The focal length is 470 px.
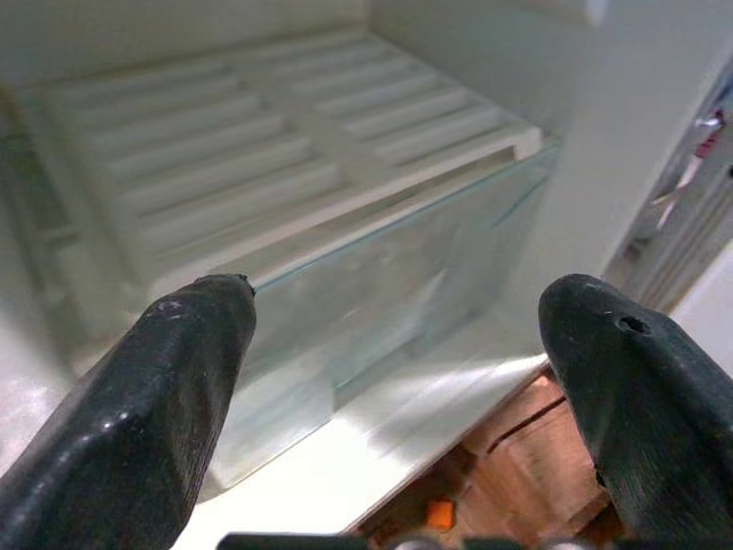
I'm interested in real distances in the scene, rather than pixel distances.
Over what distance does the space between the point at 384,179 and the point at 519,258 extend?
0.841 ft

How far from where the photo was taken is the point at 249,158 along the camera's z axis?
0.952 feet

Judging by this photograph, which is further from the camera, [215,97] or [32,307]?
[215,97]

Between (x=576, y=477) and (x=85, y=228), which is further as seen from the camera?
(x=576, y=477)

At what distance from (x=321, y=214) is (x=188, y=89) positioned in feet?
0.55

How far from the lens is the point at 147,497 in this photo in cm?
6.2

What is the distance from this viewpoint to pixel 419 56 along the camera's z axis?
0.47 m

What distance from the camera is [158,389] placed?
0.06 m

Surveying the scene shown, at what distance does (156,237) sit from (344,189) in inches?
4.24

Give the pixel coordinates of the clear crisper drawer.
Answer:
[379,299]

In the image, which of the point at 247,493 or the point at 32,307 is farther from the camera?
the point at 247,493

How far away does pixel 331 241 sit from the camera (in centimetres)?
27.5

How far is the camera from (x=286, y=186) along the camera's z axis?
0.28 meters

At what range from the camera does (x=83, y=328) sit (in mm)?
219

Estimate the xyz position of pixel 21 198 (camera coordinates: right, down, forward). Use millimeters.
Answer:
(-203, -44, 264)

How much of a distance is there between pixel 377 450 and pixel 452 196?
243 mm

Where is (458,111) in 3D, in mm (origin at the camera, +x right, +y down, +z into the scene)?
(65, -124, 351)

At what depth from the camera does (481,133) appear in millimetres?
336
